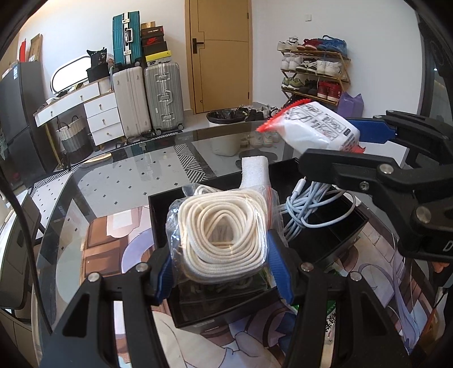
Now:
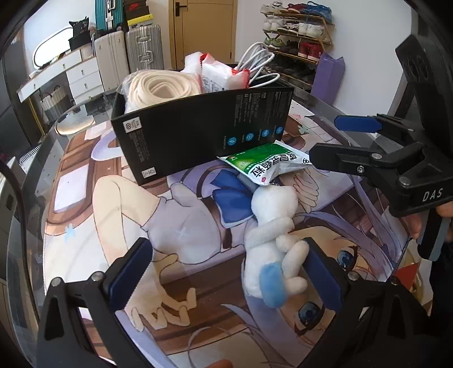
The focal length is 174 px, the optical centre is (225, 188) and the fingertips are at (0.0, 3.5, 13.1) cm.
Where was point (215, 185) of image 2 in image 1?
[281, 332]
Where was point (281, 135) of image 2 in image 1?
[338, 255]
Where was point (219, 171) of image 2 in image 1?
[283, 314]
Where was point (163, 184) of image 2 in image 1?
[226, 334]
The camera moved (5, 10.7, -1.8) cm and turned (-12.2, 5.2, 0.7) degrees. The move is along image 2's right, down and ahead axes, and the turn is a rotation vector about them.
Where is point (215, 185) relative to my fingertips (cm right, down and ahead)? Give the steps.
Match in image 1: (281, 332)
Lens distortion: too large to triangulate
Depth by eye ~ 16.0 cm
Right of the camera = (x - centre x) * depth / focal length = (215 - 225) * 16.0 / 174 = -0.9 cm
Down from the camera = (y - centre y) * depth / focal length = (185 - 188) * 16.0 / 174 = -0.3 cm
From the fingertips = (right, down, depth) - fingertips = (-0.9, -0.3, 16.0) - (0.0, 3.5, 13.1) = (-0.9, -3.8, 2.9) cm
Between the fingers? no
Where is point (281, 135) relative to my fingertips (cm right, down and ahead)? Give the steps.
Match in image 1: (338, 255)
Lens distortion: too large to triangulate
Depth by eye ~ 20.1 cm
Right of the camera ~ 6.8 cm
Down from the camera ~ -6.5 cm
From the fingertips = (right, down, depth) - fingertips = (6.8, -6.5, 20.1) - (0.0, 3.5, 13.1) = (6.8, -10.0, 7.0) cm
Between the fingers? no
